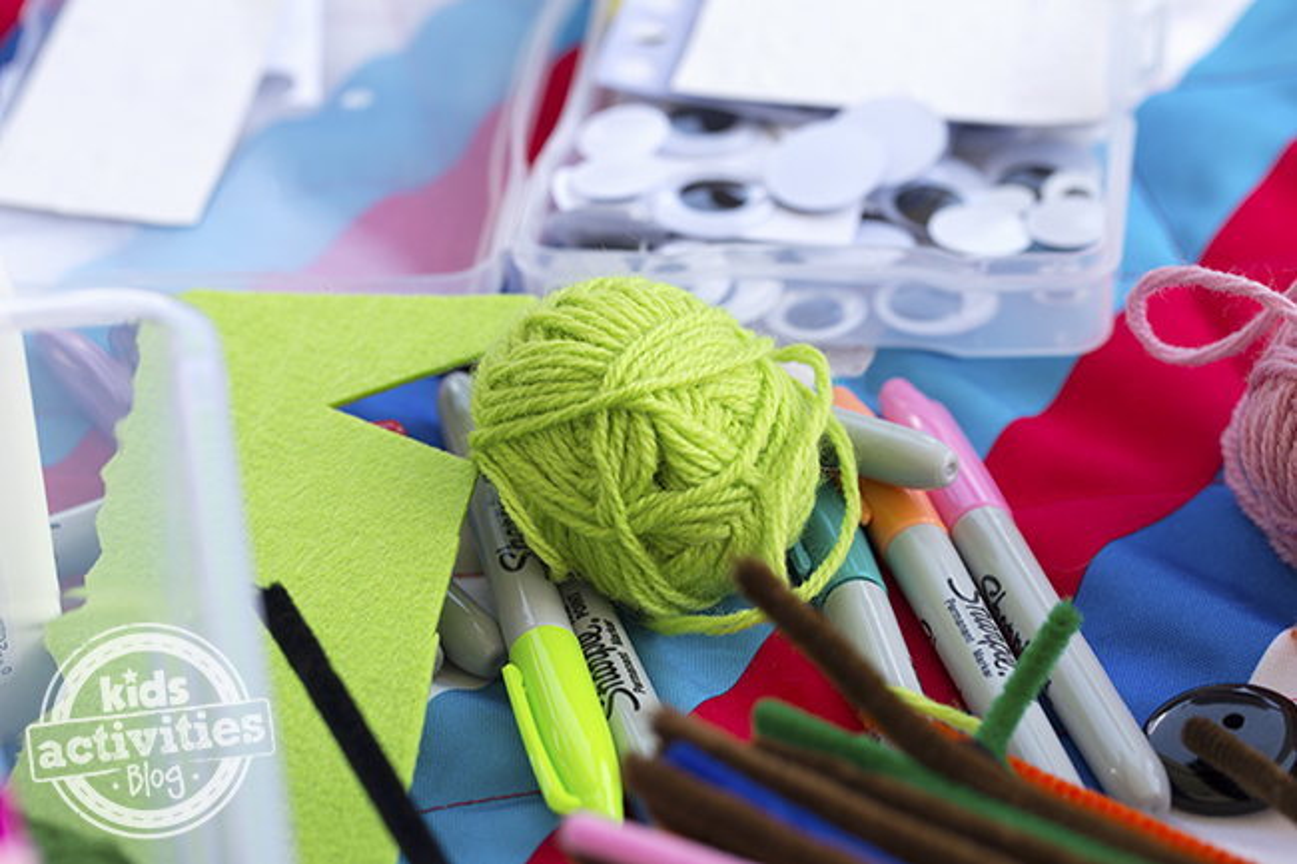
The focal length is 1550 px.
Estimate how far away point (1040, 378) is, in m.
0.386
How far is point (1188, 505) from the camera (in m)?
0.341
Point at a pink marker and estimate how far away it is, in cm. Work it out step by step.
Pixel: (1030, 609)
Edges: (894, 378), (1154, 813)
Size in the image = √((1154 - 894)² + (813 - 378)²) = 507 px
Physical size ≈ 9.8 cm
Distance from the camera = focal length · physical size / size in the image = 1550 · 9.8 / 507 = 30.0 cm
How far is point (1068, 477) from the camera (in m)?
0.350
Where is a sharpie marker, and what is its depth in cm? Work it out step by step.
Pixel: (537, 645)
Edges: (445, 378), (601, 813)
Size in the image = √((601 - 445)² + (813 - 378)²) = 462 px
Physical size ≈ 8.6 cm
Distance from the camera = focal length · physical size / size in the image = 1550 · 8.6 / 462 = 28.9 cm
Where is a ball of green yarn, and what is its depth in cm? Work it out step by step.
Pixel: (653, 445)
Edges: (489, 350), (845, 553)
Size in the image = √((845 - 489)² + (553 - 350)²) = 410 px
Physical size ≈ 7.7 cm
Distance from the camera = focal length · physical size / size in the image = 1550 · 7.7 / 410 = 29.1 cm
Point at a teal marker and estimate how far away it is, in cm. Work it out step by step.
Pixel: (855, 591)
Edges: (817, 493), (906, 689)
Size in the image = √((906 - 817)² + (689 - 493)²) = 215 px
Physical size ≈ 4.2 cm
Distance from the camera = focal length · physical size / size in the image = 1550 · 4.2 / 215 = 30.3 cm
